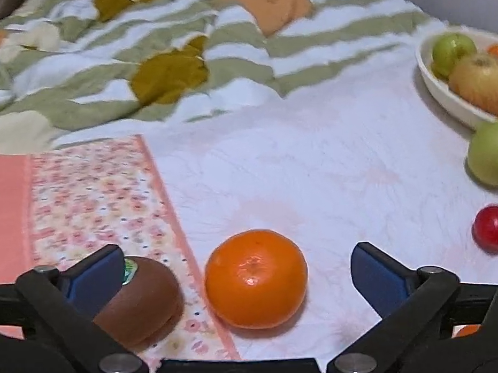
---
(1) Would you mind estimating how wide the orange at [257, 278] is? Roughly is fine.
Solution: 57 mm
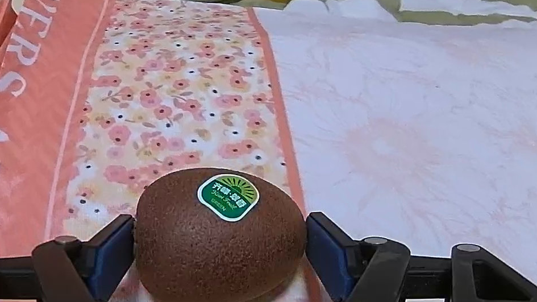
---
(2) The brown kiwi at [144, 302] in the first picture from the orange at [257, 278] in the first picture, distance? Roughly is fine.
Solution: 63 mm
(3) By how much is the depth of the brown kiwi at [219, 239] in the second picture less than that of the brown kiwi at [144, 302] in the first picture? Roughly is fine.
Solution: 74 mm
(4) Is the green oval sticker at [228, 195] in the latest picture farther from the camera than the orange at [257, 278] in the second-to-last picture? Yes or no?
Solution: no
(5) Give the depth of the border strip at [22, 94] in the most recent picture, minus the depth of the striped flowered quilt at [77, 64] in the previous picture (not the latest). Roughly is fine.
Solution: -524 mm
